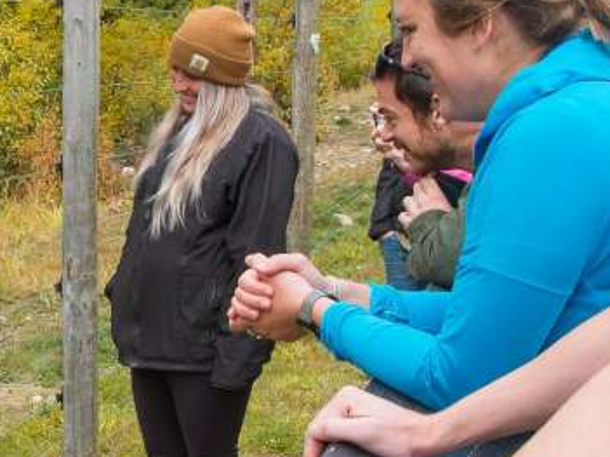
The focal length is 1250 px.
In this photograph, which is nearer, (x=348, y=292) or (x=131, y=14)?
(x=348, y=292)

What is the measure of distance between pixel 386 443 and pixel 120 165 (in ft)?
62.6

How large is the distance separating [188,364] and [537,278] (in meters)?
2.87

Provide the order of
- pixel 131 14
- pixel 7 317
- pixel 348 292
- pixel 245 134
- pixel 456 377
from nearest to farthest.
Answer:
pixel 456 377, pixel 348 292, pixel 245 134, pixel 7 317, pixel 131 14

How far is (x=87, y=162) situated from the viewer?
215 inches

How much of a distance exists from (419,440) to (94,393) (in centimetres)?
418

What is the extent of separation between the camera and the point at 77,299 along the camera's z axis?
5.55 metres

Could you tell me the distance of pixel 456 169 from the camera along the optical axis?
442 cm

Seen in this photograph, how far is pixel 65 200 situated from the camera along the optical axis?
549 centimetres

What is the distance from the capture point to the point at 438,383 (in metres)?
2.05

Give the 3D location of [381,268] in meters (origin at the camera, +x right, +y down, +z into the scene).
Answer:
(0.66, 0.37, 11.77)

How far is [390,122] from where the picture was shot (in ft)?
13.9

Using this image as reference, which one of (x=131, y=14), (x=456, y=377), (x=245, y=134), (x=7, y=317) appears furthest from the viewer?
(x=131, y=14)

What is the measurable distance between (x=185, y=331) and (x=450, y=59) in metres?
2.57

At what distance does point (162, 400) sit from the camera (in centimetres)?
493

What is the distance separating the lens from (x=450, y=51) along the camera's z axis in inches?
91.3

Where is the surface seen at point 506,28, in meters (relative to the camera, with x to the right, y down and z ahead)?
(0.34, -0.34, 2.27)

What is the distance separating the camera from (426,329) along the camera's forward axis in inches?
94.2

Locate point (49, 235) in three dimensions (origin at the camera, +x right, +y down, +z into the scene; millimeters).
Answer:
(-2687, 69, 12986)

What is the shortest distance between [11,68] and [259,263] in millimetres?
17575

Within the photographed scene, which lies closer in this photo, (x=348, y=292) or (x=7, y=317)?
(x=348, y=292)

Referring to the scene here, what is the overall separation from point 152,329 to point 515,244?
292cm

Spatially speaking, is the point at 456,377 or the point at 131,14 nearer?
the point at 456,377
